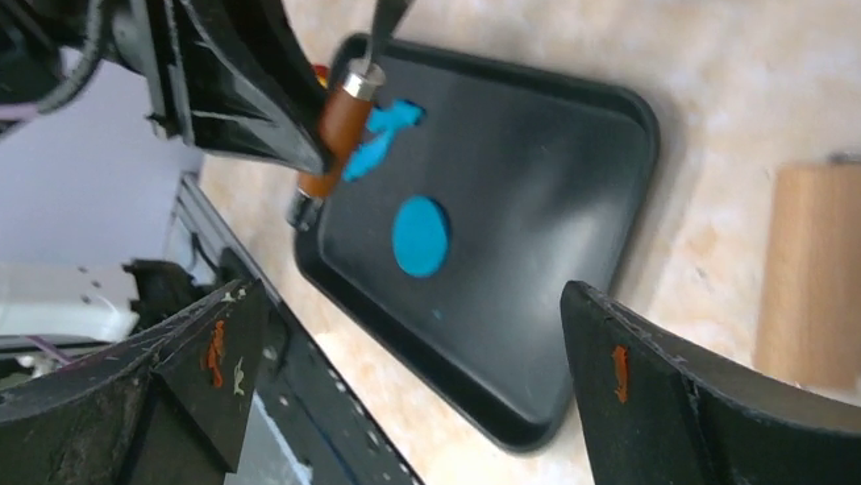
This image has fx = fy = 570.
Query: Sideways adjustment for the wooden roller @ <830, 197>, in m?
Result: 0.172 m to the right
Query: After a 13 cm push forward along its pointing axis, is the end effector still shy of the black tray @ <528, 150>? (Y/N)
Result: Y
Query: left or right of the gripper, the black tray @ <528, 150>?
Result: Right
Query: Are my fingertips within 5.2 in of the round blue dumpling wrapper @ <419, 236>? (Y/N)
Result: N
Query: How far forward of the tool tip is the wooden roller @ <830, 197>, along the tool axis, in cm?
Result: 7.4 cm
